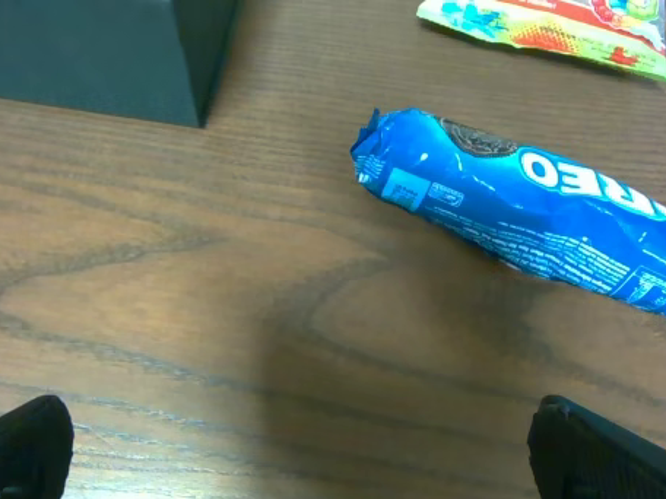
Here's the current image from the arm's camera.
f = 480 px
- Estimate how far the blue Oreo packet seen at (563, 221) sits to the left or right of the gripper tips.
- About 4.2 inches right, I think.
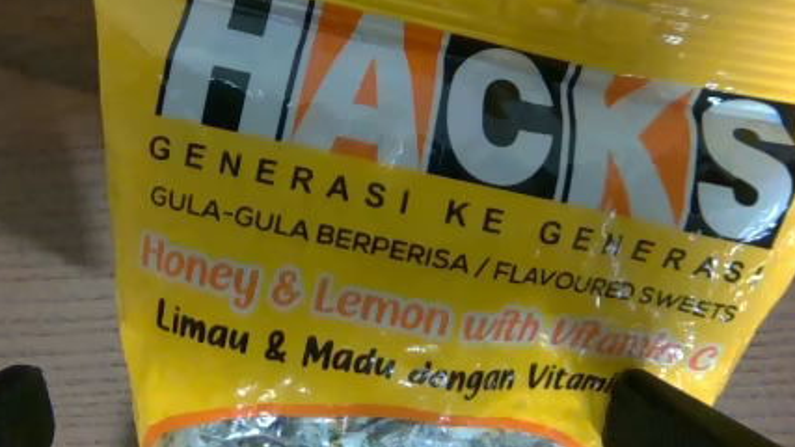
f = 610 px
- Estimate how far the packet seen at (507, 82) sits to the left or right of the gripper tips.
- About 1.0 inches right, I think.
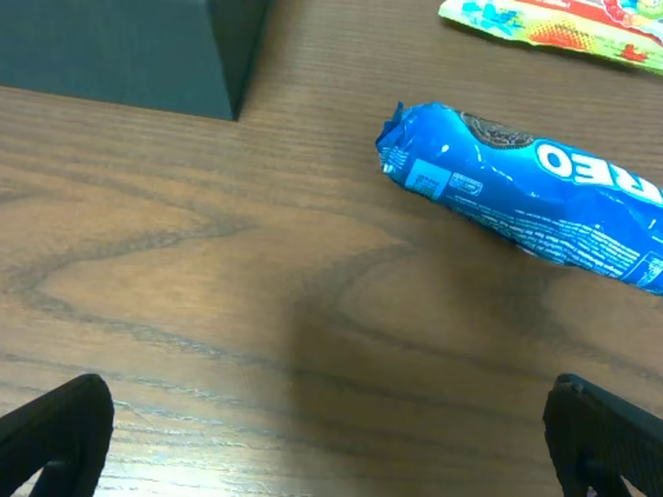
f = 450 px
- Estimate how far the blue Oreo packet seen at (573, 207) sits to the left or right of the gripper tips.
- About 4.2 inches right, I think.
